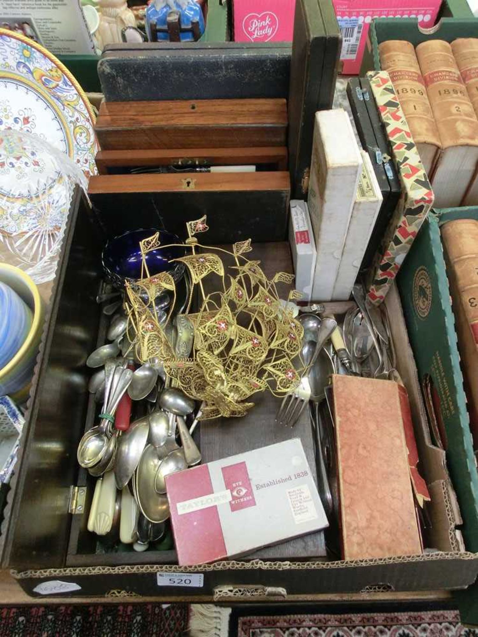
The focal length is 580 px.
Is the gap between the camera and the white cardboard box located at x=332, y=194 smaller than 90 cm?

Yep.

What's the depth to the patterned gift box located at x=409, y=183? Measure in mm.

554 mm.

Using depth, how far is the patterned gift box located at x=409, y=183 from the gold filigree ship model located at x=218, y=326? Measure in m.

0.233 m.

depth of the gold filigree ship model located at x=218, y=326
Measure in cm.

50.2 cm.

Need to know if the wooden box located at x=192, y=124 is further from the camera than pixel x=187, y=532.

Yep.

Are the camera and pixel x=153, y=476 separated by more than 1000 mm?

Nope.

